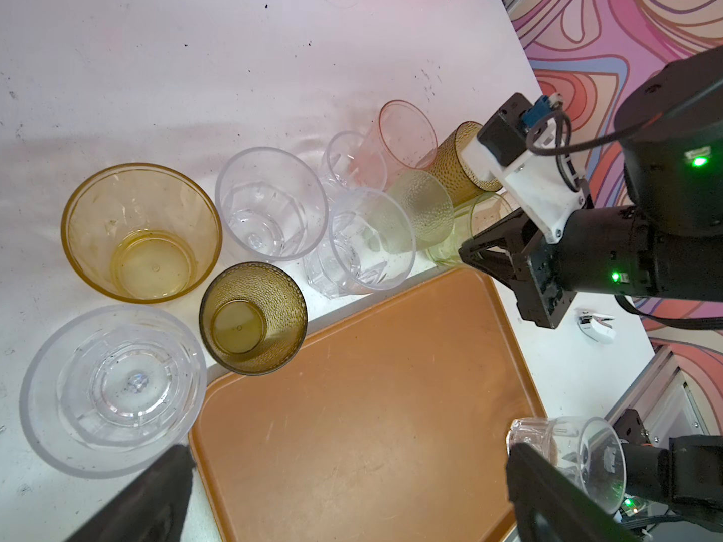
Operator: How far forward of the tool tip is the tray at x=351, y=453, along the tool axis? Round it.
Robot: ~6 in.
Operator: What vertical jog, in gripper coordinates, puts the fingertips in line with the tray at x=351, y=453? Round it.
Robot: Down: 8 in.
